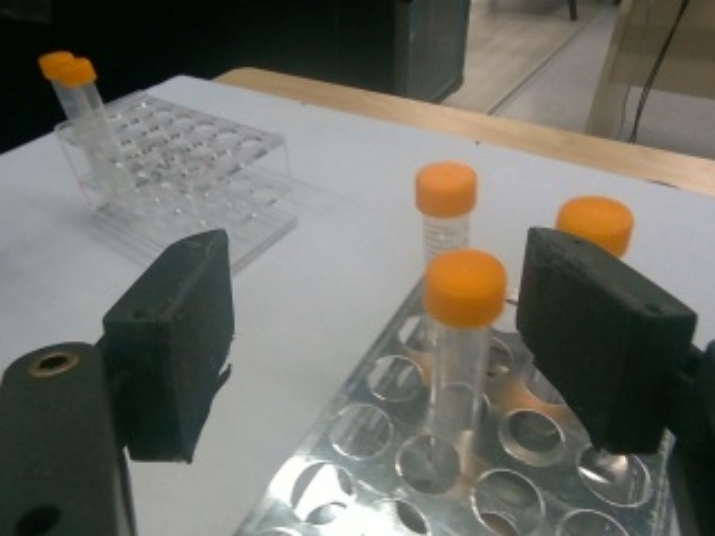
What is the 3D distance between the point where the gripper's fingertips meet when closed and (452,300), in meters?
0.021

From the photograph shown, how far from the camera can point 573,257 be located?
89 mm

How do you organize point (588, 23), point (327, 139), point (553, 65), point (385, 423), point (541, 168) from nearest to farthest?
point (385, 423)
point (541, 168)
point (327, 139)
point (553, 65)
point (588, 23)

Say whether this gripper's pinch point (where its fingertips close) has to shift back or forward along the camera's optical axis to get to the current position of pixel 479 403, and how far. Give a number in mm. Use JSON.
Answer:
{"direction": "forward", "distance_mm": 40}

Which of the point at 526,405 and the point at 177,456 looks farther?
the point at 526,405

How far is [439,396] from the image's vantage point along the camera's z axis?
15.3 centimetres

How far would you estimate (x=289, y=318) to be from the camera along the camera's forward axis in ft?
0.966

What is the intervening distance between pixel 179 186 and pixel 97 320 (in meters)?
0.101

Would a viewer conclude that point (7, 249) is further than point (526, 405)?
Yes

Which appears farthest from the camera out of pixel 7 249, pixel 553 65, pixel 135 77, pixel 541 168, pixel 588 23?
pixel 588 23

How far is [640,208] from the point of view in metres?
0.362

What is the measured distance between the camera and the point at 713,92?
1.290 metres

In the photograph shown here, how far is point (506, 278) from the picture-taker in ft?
0.413

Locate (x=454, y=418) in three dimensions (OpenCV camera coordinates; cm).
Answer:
(3.1, 4.8, 15.6)

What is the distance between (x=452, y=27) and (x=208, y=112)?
1628 millimetres

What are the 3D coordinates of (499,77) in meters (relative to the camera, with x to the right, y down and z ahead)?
(0.707, -0.954, 2.439)

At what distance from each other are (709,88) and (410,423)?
1537 mm

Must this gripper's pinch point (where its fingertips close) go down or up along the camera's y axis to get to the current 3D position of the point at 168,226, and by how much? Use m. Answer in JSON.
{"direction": "up", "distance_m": 0.035}

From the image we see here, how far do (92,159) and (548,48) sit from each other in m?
2.958

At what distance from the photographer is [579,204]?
0.498 feet

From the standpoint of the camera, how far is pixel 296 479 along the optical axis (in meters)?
0.146

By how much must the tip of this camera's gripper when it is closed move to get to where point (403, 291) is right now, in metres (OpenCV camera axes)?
(0.024, 0.008, 0.195)

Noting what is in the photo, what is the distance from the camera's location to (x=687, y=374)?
0.239 feet

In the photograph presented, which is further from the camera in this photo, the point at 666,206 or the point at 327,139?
the point at 327,139

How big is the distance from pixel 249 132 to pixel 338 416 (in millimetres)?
227

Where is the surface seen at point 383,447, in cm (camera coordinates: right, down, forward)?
(0.8, 5.6, 15.2)

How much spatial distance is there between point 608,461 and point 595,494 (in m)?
0.012
